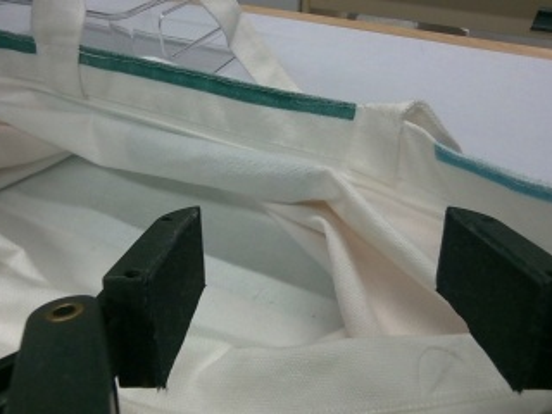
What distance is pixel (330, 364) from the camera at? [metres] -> 0.114 metres
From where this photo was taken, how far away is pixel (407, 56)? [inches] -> 14.5 inches
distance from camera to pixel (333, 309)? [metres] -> 0.163 metres
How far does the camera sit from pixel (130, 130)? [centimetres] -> 18.5 centimetres
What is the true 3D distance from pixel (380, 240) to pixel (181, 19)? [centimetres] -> 42.8 centimetres
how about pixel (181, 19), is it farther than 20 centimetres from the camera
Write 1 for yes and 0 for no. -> 1
